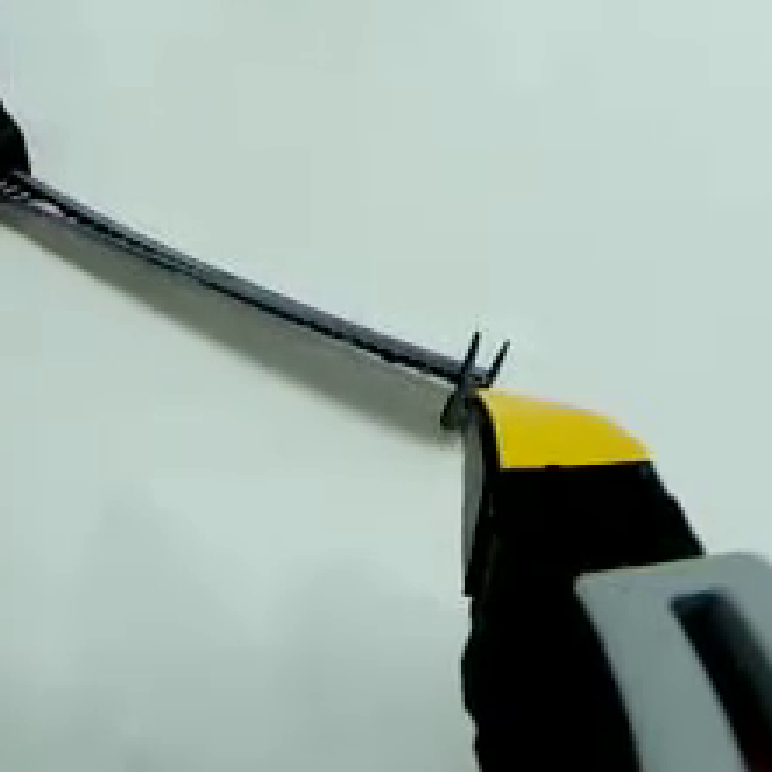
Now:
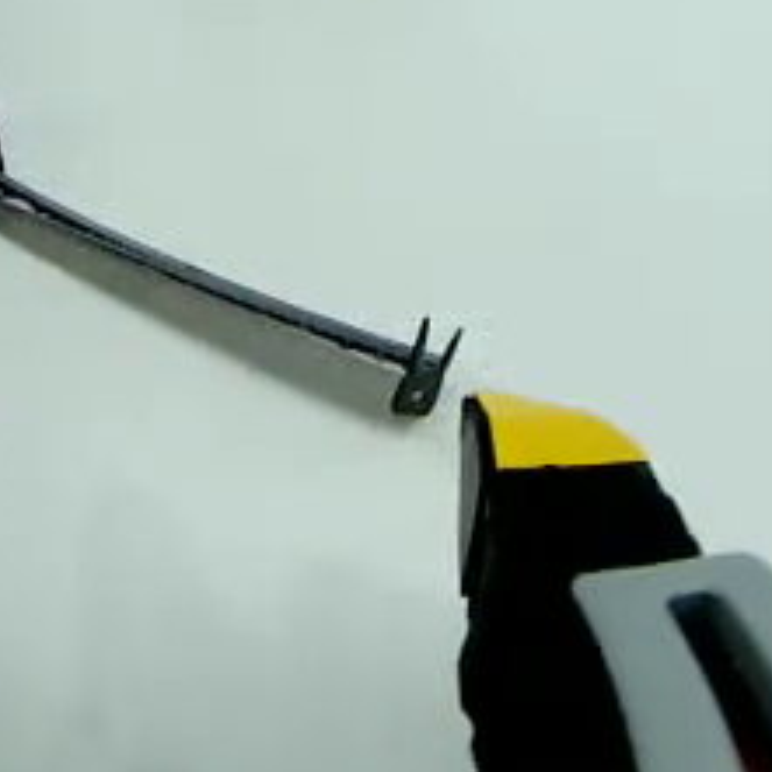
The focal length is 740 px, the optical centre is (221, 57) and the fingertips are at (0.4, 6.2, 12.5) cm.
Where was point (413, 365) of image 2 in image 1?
[462, 379]
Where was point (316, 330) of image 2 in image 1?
[361, 343]
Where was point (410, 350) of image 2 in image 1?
[459, 365]
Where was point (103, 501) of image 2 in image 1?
[113, 504]
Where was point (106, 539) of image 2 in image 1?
[115, 541]
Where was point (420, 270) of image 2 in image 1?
[440, 274]
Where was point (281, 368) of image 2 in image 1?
[303, 373]
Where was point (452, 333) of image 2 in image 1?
[499, 346]
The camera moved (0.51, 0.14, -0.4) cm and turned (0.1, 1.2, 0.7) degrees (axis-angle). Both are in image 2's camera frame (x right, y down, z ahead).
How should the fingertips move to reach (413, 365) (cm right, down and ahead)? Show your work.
In image 1: (462, 379)
Lens distortion: too large to triangulate
Estimated depth ~ 17.4 cm
Right of the camera ~ 4.9 cm
Down from the camera ~ 7.9 cm
Offset = (right, down, depth) - fingertips = (4.9, 7.9, 17.4) - (0.4, 6.2, 12.5) = (4.5, 1.7, 4.9) cm
Between the fingers? no
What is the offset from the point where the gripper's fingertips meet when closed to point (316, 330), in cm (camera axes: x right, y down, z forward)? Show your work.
In image 1: (361, 343)
Lens distortion: too large to triangulate
Estimated depth ~ 20.3 cm
Right of the camera ~ 2.7 cm
Down from the camera ~ 7.9 cm
Offset = (right, down, depth) - fingertips = (2.7, 7.9, 20.3) - (0.4, 6.2, 12.5) = (2.3, 1.7, 7.8) cm
Between the fingers? no
